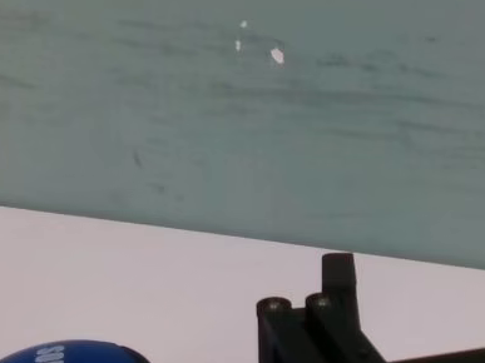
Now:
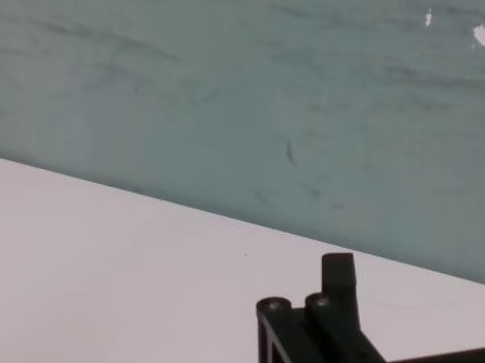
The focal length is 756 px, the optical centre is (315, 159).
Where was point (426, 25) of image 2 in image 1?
[237, 50]
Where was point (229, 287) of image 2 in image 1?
[93, 266]
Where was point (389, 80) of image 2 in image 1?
[211, 93]
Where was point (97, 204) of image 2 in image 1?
out of view
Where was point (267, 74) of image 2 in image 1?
[113, 94]
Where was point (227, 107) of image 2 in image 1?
[80, 124]
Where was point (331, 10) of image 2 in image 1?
[162, 41]
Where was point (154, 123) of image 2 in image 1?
[15, 143]
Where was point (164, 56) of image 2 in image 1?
[21, 85]
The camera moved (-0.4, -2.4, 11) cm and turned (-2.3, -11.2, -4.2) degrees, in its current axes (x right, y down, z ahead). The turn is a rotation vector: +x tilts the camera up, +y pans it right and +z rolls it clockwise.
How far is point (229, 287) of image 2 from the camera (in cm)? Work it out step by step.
Same point in image 1: (93, 266)
Lens distortion: small
Without the rotation = (93, 266) rotated by (2.3, 11.2, 4.2) degrees = (241, 221)
Shift in y = 221 − 287 = -66 px
Pixels from centre = 221 − 159 = 62 px
Depth = (focal length × move down − pixels from centre × move ahead) / shift = (756 × (-2.4) − 62 × 11) / (-66) = (-1814.4 − 682) / (-66) = -2496.4 / (-66) = 37.8 cm
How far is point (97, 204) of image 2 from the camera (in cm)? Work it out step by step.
Same point in image 1: out of view, so can't triangulate
Estimated depth ≈ 47.3 cm
